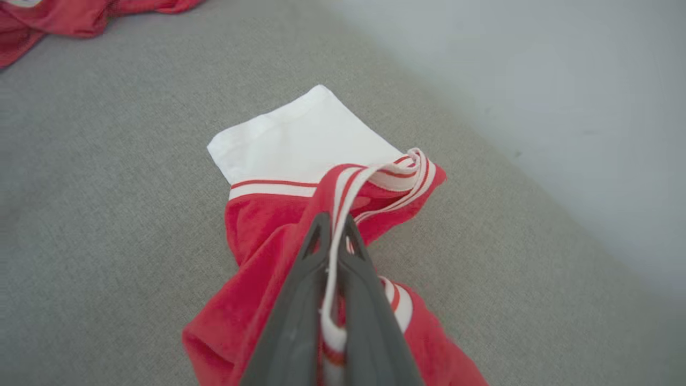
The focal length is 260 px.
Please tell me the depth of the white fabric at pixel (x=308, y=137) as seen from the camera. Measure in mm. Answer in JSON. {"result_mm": 229}
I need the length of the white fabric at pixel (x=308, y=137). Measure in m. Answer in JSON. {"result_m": 0.134}
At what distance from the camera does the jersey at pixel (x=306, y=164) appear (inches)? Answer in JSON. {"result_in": 8.6}
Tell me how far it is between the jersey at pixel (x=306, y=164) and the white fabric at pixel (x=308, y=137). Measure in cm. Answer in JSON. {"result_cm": 2.7}
